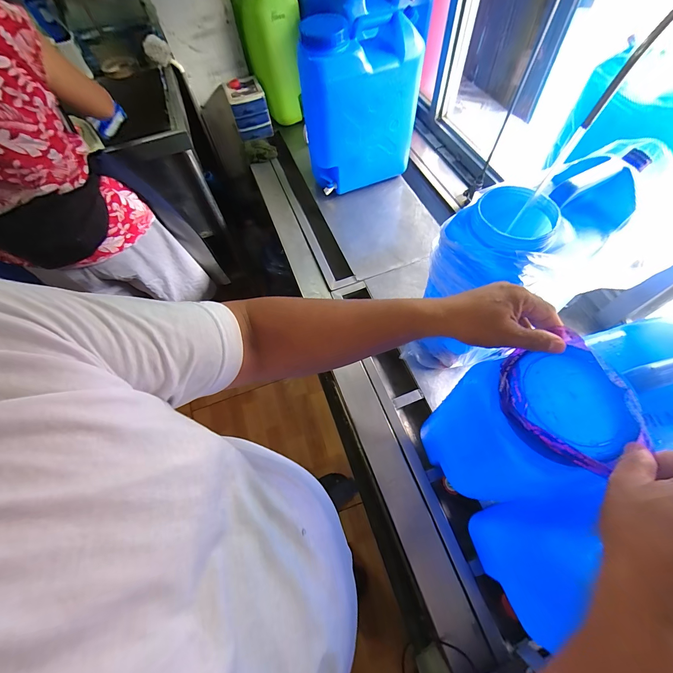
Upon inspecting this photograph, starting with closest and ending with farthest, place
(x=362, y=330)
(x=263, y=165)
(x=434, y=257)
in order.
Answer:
(x=362, y=330) < (x=434, y=257) < (x=263, y=165)

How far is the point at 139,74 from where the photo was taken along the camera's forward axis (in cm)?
115.8

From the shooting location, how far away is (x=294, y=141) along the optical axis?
116.3 centimetres

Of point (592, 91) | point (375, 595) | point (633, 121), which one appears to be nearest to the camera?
point (633, 121)

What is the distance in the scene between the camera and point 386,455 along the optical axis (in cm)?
117.6

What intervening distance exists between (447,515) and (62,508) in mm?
695

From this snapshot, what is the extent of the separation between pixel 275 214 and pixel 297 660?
1.034m

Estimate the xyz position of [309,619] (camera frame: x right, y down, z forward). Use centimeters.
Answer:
(-2.2, 23.5, 25.6)

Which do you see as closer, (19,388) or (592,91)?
(19,388)

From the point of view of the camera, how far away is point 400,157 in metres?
1.020

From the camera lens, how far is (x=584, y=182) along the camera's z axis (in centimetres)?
45.7

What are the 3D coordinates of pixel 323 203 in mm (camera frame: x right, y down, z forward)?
(-45, -454, 1052)

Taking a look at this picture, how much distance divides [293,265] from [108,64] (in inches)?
37.96

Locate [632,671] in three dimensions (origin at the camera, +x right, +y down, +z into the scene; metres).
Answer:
(0.165, 0.186, 0.172)

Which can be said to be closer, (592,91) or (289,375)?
(289,375)

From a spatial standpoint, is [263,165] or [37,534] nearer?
[37,534]

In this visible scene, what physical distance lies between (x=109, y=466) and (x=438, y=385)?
69.8 cm

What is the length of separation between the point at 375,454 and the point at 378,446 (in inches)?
1.23

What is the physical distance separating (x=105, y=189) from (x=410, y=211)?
86.6 centimetres

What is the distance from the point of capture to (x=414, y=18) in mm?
848

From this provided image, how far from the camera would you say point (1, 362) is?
16.0 centimetres

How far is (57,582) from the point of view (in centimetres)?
14.0

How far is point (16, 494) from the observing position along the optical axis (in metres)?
0.141
